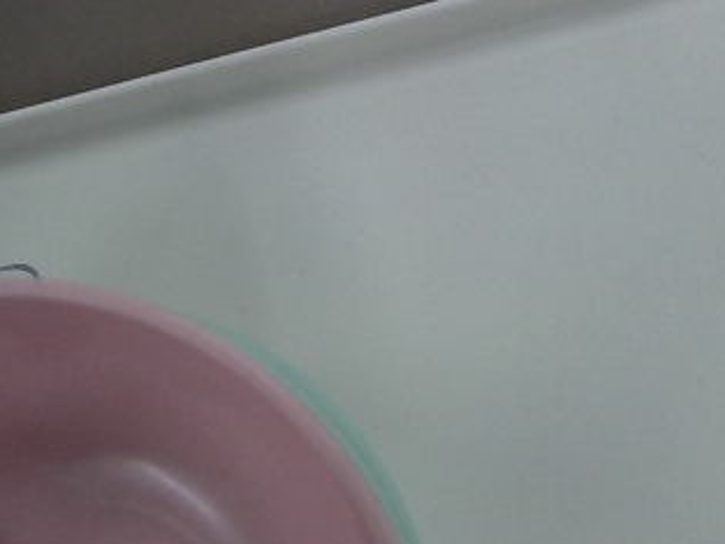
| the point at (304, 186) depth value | 270mm. |
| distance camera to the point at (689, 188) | 268mm. |
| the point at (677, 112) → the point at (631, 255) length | 38mm. |
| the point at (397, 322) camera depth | 267mm. |
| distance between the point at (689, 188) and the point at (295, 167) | 97mm. |
